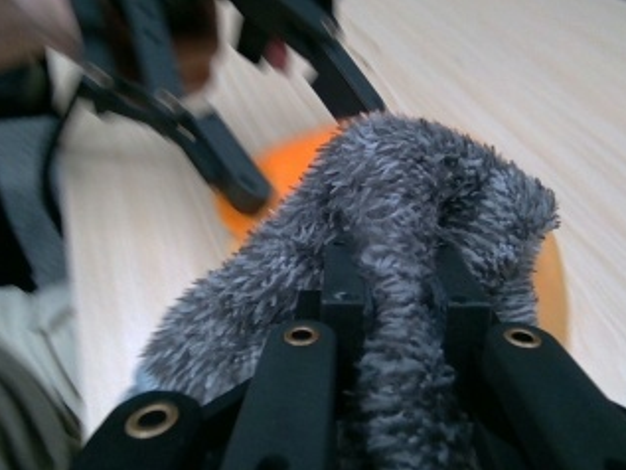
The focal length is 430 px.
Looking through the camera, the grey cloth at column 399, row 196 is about 8.7cm away.
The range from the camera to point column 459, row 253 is 9.1cm.
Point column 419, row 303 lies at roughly 7.7cm from the camera.
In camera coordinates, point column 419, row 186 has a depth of 8.8cm.
